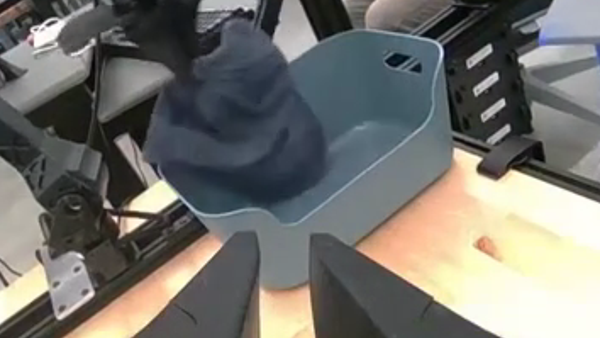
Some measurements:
Find the distance between the spot at pixel x=280, y=255 and the camera.
It's roughly 47.7 centimetres from the lens.
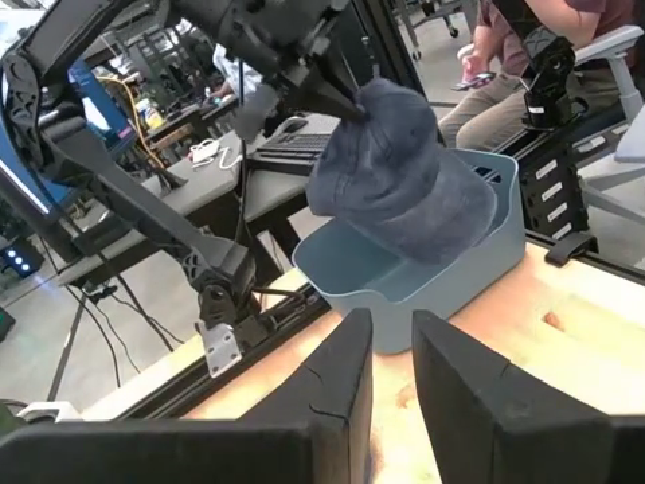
Find the distance between the spot at pixel x=421, y=184 and the camera.
It's roughly 45.0 centimetres from the lens.
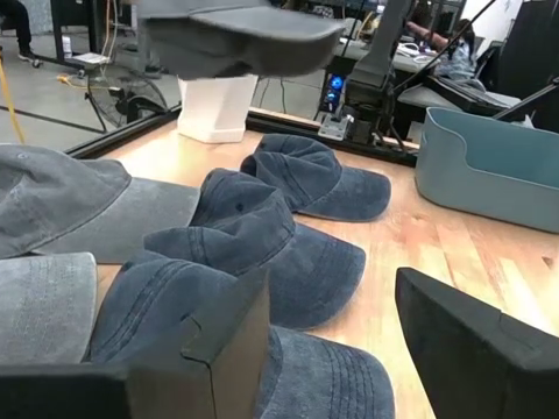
Find the distance between the spot at pixel x=21, y=54 and the camera.
It's roughly 440.7 centimetres from the lens.
